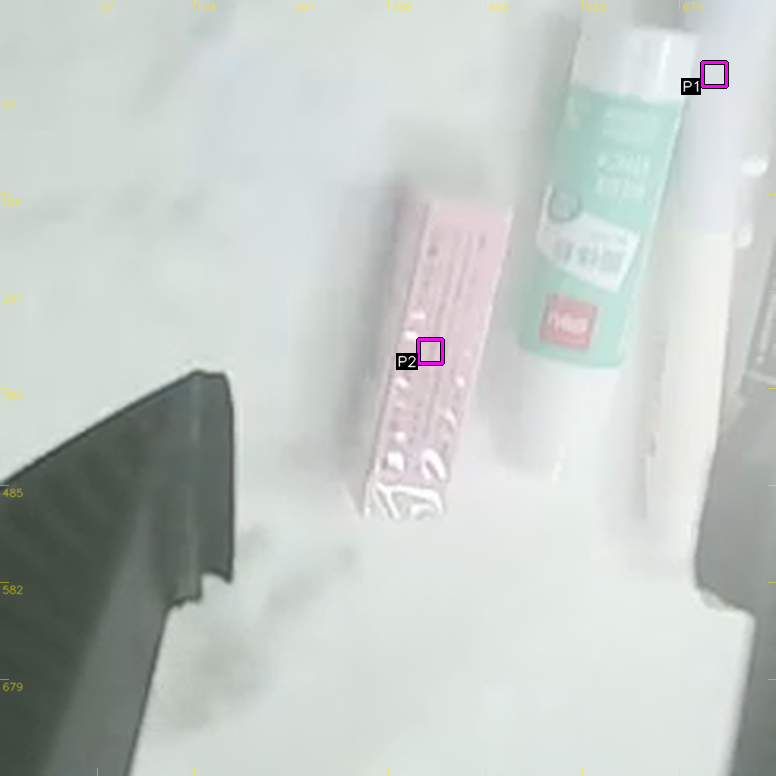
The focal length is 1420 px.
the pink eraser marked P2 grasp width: 0.7 inches
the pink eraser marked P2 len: 2.4 inches
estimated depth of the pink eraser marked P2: 10.0 inches
